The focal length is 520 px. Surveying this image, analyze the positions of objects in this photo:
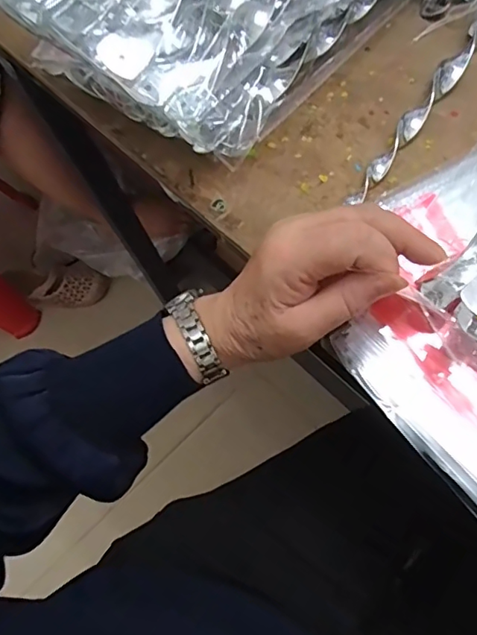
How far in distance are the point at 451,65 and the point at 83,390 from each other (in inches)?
13.62

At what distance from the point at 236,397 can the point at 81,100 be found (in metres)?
0.701

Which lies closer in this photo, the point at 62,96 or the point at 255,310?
the point at 255,310

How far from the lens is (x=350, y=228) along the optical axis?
0.830 feet

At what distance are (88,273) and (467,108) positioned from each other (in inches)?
36.72

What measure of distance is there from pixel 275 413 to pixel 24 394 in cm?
79.1

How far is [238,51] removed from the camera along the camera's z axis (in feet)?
1.054

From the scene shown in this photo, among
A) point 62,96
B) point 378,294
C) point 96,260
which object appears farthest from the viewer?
point 96,260

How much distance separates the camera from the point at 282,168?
0.386 m

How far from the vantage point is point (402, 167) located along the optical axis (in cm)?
36.8

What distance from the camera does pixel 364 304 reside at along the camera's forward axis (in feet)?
0.870

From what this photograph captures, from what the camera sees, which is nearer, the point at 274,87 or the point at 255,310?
the point at 255,310

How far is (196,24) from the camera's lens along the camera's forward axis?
324 millimetres

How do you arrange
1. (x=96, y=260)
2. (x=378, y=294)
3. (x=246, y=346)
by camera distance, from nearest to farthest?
(x=378, y=294), (x=246, y=346), (x=96, y=260)

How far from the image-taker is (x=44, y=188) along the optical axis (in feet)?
3.064

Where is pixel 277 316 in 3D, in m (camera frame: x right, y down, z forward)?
(0.022, 0.000, 0.274)

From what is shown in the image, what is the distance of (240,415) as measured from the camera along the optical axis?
105.0 centimetres

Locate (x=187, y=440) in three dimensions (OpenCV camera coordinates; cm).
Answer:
(-9.4, 24.0, 102.9)

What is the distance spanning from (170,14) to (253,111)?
0.261ft

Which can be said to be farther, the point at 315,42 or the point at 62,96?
the point at 62,96

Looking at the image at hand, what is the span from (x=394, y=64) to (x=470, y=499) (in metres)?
0.337

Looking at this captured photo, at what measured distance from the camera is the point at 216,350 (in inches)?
12.23

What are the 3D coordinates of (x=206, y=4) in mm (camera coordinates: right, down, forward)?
(-18, -192, 326)
